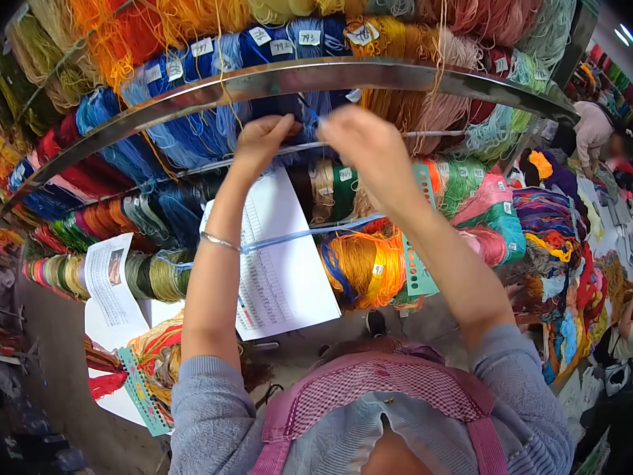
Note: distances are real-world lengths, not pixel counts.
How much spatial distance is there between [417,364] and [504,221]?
0.361 meters

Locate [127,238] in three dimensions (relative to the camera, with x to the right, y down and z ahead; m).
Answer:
(-0.530, 0.001, 0.542)

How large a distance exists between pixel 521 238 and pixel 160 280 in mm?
796

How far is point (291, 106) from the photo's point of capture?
1.078 ft

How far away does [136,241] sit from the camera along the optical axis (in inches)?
24.60

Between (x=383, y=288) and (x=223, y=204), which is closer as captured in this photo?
(x=223, y=204)

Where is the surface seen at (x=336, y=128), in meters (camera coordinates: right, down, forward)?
(0.021, -0.110, 0.230)

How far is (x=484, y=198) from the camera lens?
451 millimetres

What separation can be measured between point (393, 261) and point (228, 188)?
0.992ft

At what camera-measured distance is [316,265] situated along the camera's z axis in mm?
444

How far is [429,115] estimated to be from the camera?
313 mm

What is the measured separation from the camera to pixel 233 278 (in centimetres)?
34.0

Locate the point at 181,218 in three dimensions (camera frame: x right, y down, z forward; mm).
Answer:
(-330, -48, 535)

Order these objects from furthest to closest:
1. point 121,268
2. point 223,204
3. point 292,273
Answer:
point 121,268 > point 292,273 > point 223,204

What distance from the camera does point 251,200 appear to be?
0.469 m

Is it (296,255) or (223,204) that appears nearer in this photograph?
(223,204)

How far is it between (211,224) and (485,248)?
0.487m

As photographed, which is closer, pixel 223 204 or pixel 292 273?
pixel 223 204

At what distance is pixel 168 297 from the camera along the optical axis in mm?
482

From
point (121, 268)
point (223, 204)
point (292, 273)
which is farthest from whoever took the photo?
point (121, 268)

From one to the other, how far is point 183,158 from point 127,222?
35.5 cm

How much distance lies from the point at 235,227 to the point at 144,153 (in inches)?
9.02

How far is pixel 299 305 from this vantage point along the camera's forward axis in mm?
442
